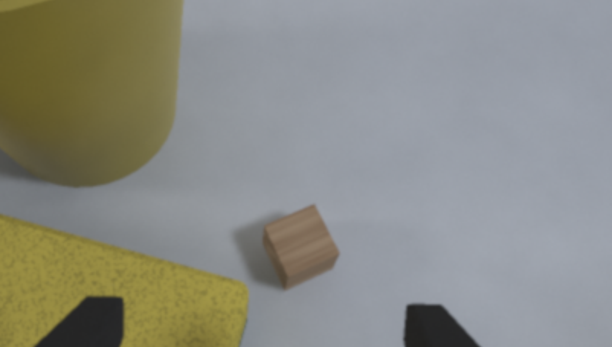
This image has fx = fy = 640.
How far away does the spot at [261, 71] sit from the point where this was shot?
24.6 centimeters

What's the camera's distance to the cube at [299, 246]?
20.1 centimeters

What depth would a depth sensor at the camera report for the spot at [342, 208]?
22.7 centimeters

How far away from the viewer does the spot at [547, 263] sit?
22.6 centimeters

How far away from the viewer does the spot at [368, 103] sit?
24.5 centimeters

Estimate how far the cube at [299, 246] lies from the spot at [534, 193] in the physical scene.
9.4 centimeters

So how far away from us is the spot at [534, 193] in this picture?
23.6 centimeters

